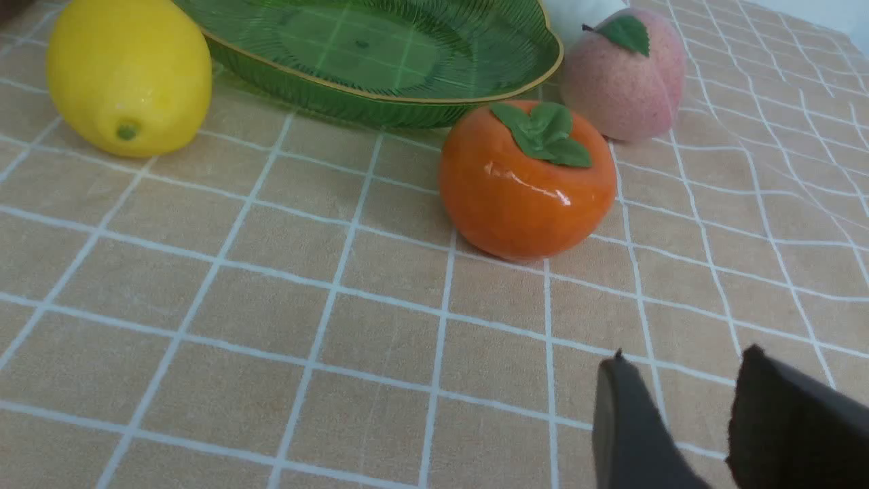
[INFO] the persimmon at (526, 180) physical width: 8.2 centimetres
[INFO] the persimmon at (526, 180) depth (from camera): 26.0 centimetres
